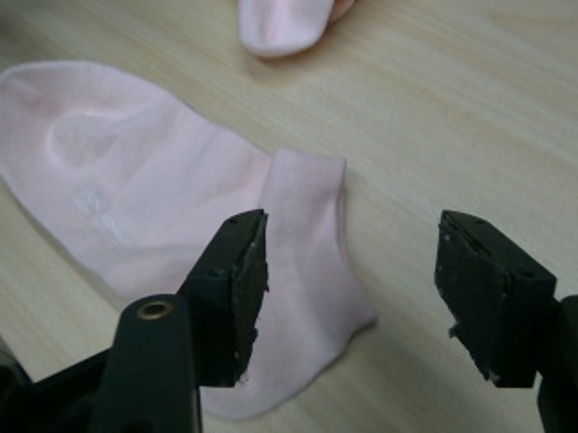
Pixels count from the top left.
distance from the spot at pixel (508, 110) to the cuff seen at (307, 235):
9.8 centimeters
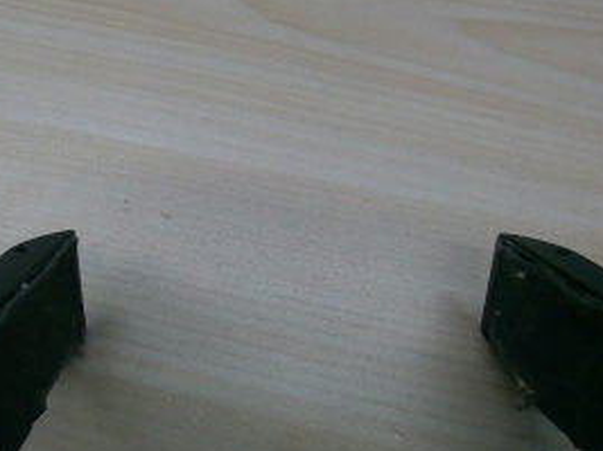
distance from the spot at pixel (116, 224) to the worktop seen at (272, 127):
4.8 centimeters
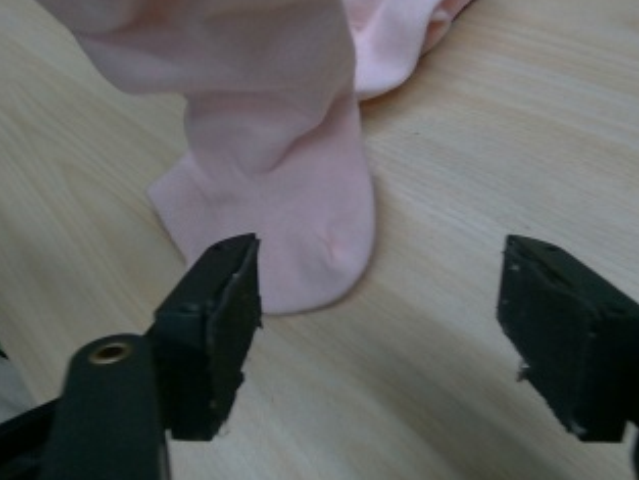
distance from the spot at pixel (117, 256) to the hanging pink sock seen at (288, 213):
7.8 centimeters
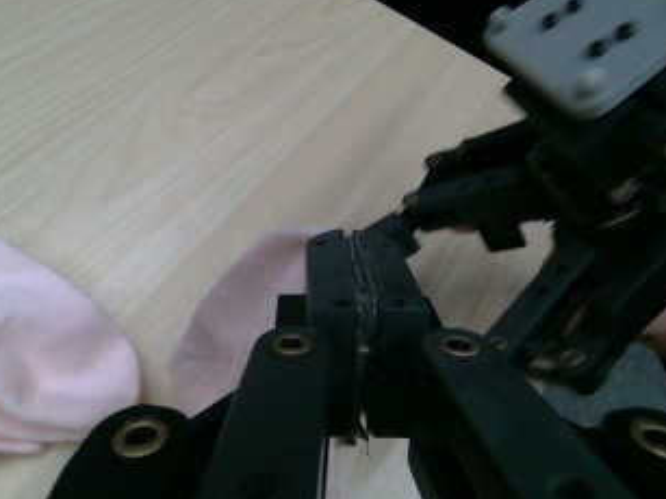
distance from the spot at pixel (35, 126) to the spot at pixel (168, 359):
15.5 centimeters
